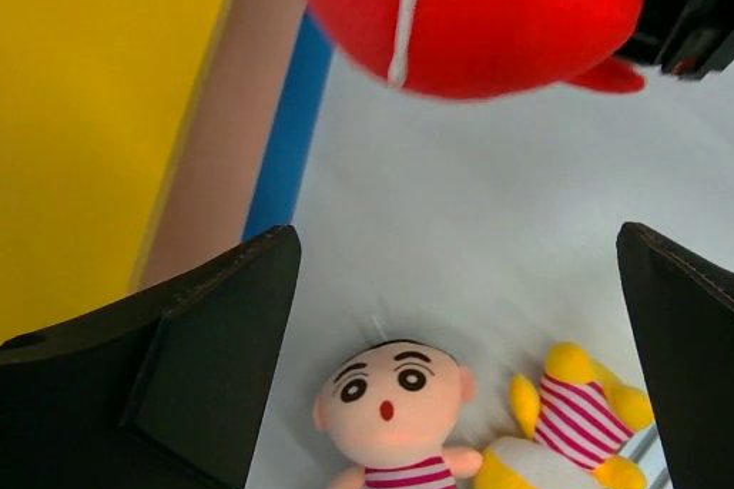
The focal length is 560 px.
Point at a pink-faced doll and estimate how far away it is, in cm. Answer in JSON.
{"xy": [389, 408], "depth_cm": 43.7}
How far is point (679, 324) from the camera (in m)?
0.11
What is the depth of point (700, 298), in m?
0.10
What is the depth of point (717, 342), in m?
0.09
